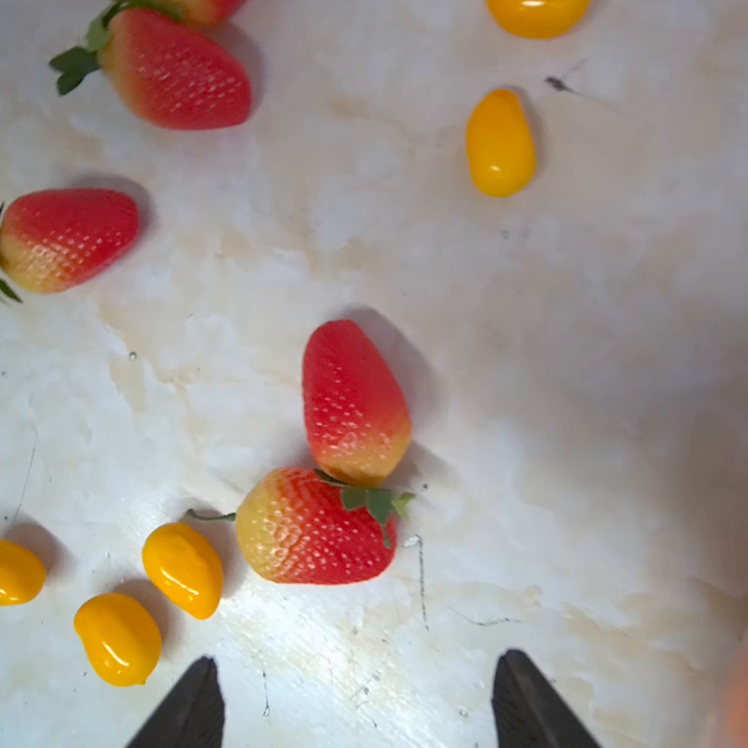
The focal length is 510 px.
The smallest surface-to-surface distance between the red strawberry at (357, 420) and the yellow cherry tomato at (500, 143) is 67 mm.
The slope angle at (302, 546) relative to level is 15°.
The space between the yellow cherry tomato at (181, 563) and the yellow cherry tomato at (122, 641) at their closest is 19 mm.
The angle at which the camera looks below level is 81°.
